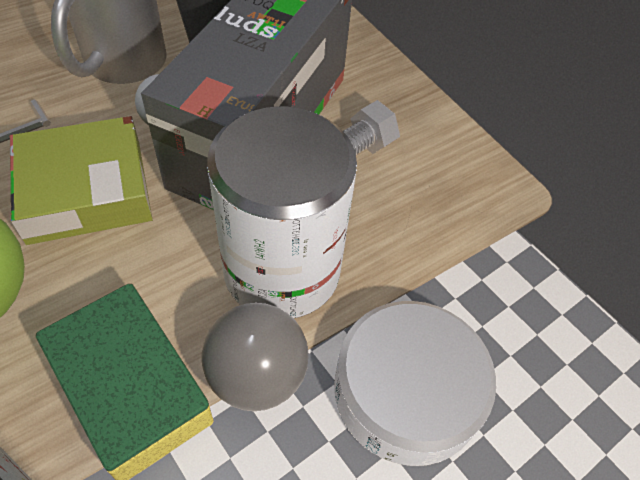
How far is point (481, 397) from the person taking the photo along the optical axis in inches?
12.34

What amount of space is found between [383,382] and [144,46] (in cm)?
31.3

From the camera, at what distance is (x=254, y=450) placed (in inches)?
12.84

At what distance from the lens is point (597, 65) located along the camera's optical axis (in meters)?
1.89

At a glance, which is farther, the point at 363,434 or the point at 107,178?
the point at 107,178

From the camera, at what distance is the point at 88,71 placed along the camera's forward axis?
1.452ft

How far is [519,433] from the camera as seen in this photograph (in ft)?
1.11

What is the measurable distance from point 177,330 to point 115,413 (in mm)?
71

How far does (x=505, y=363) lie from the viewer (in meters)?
0.36

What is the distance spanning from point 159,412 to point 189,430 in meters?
0.02

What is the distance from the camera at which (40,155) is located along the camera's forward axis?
39.4 centimetres

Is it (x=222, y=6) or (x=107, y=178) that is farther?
(x=222, y=6)

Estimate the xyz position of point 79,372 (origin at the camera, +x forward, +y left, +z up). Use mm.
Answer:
(309, 123, -68)

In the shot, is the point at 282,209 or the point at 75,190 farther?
the point at 75,190

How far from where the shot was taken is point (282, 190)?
0.28m

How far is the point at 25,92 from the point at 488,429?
0.41m

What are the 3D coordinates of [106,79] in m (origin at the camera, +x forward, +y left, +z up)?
(0.475, 0.167, 0.126)
